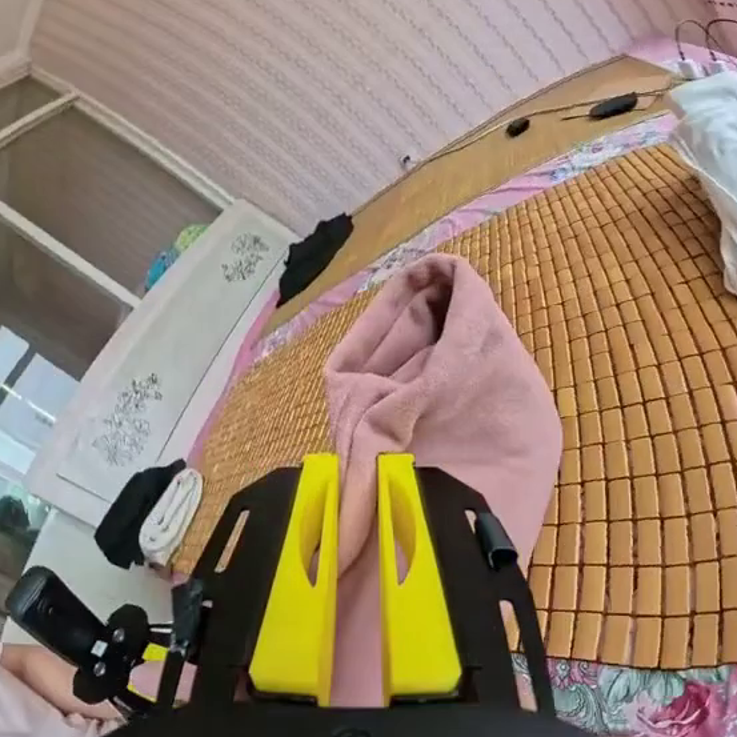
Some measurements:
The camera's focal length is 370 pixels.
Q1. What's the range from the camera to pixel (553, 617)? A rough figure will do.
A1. About 9 inches

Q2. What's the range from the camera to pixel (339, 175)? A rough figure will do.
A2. About 66 inches

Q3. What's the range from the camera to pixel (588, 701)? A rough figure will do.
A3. About 6 inches

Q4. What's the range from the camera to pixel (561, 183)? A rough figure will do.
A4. About 25 inches

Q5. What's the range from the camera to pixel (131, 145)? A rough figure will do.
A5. About 62 inches

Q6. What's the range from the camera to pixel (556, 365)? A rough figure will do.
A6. About 15 inches

